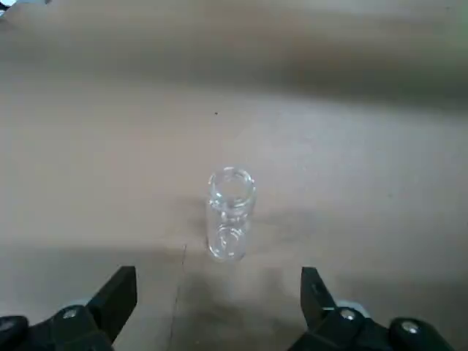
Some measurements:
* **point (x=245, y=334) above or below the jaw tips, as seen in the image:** below
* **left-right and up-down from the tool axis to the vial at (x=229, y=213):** right 4 mm, up 26 mm
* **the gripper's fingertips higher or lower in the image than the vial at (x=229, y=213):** lower
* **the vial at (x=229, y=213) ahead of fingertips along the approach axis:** 26 mm
